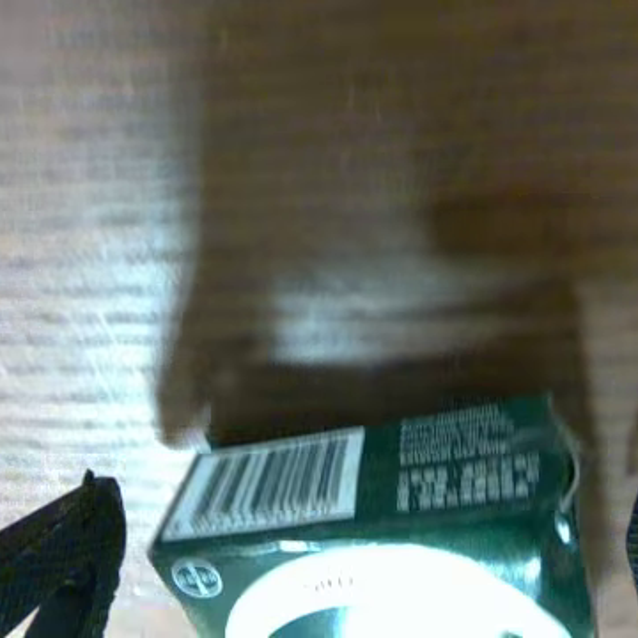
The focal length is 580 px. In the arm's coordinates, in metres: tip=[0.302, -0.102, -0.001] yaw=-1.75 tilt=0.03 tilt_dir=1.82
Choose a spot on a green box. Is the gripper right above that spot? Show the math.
Green box: pixel (381, 488)
Where the gripper would land: (374, 527)
Gap right in the picture ≈ 0.001 m
Gap up in the picture ≈ 0.016 m
Picture right, in the arm's axes = (cos(yaw), sin(yaw)) = (cos(-1.75), sin(-1.75)) = (-0.178, -0.984)
Picture up, in the arm's axes = (-sin(yaw), cos(yaw)) = (0.984, -0.178)
Move = gap right × picture right + gap up × picture up = 0.001 × (-0.178, -0.984) + 0.016 × (0.984, -0.178) = (0.016, -0.004) m
New position = tip + move = (0.302, -0.102) + (0.016, -0.004) = (0.318, -0.106) m
Distance to move = √(0.016² + (-0.004)²) = 0.016 m
Lined up (within 0.02 m)? 0.016 < 0.02, so yes
